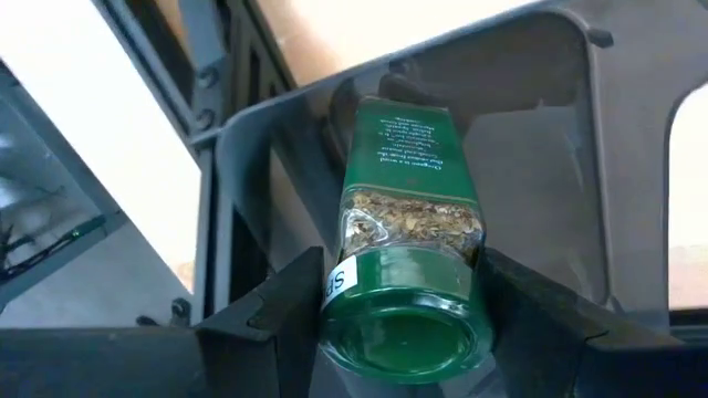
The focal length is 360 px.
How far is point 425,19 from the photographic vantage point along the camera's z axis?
0.160 metres

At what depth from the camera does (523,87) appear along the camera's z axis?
0.164 meters

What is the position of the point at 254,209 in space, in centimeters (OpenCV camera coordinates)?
(-4.1, 0.3, 14.4)

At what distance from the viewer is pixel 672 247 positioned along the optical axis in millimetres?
190

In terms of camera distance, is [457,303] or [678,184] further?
[678,184]

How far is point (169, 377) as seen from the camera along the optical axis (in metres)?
0.036

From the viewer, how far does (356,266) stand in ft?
0.278

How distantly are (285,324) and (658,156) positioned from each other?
18.9cm

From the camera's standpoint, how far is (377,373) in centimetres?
9.2

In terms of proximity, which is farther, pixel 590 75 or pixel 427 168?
pixel 590 75

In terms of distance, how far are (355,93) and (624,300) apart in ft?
0.663

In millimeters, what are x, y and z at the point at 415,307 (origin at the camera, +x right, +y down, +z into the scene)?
(13, 23, 78)

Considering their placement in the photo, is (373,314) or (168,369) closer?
(168,369)

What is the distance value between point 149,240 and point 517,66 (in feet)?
0.989

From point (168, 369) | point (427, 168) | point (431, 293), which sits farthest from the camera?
point (427, 168)

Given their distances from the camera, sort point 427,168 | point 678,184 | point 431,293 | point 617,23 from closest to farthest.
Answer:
point 431,293 < point 427,168 < point 617,23 < point 678,184

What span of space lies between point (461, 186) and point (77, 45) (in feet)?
0.807

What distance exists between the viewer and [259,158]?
0.149m

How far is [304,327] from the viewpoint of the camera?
82 mm

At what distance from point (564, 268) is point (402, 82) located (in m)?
0.146

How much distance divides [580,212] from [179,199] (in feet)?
0.863

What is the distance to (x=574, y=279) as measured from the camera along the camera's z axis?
0.216 m

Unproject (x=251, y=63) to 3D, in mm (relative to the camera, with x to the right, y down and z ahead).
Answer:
(-49, -64, 164)
